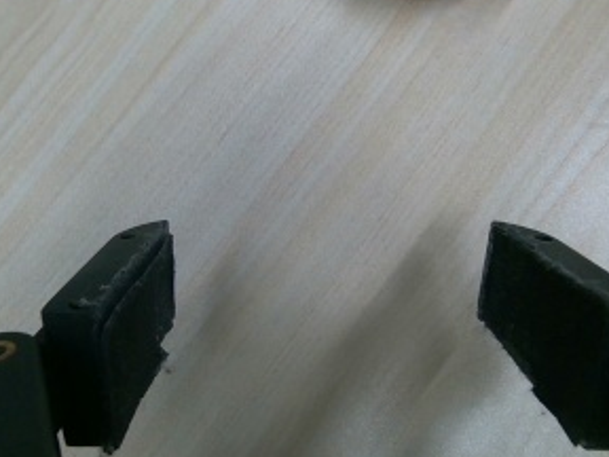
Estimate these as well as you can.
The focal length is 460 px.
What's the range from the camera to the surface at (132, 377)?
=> 7.3 cm
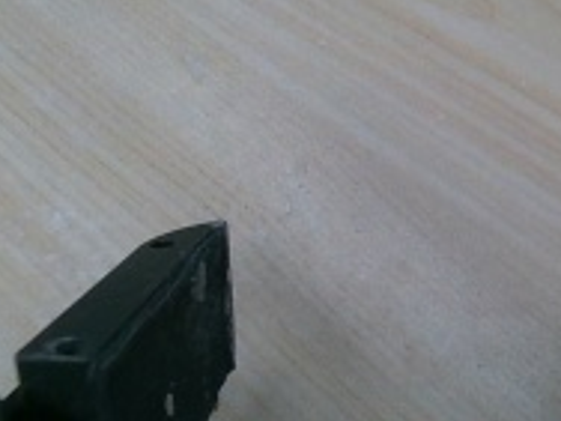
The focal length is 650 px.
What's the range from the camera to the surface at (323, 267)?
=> 12.0 cm
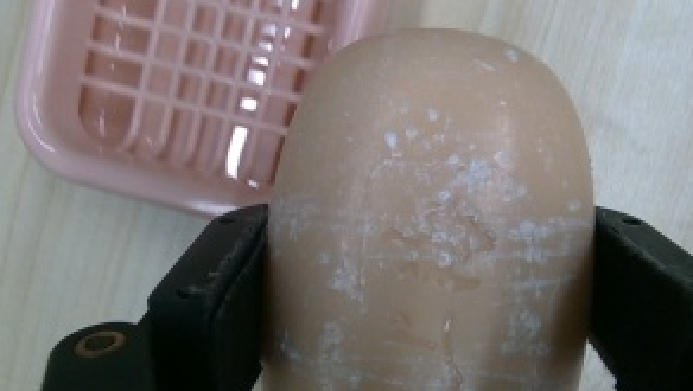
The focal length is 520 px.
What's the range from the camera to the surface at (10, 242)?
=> 17.4 cm
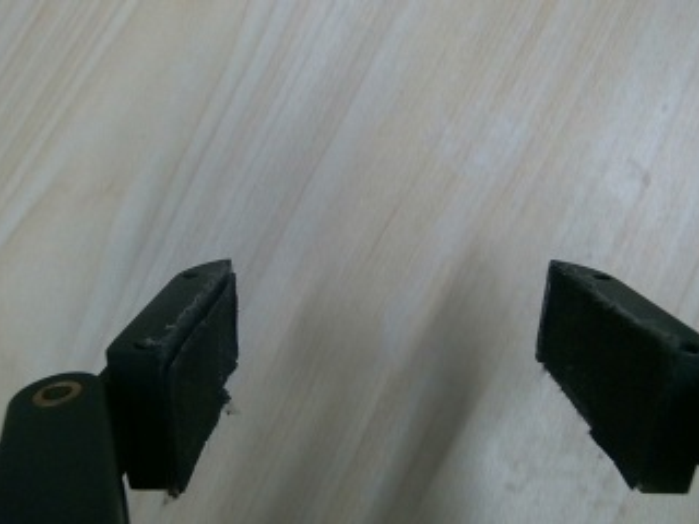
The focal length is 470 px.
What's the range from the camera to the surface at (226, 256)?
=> 13.3 cm
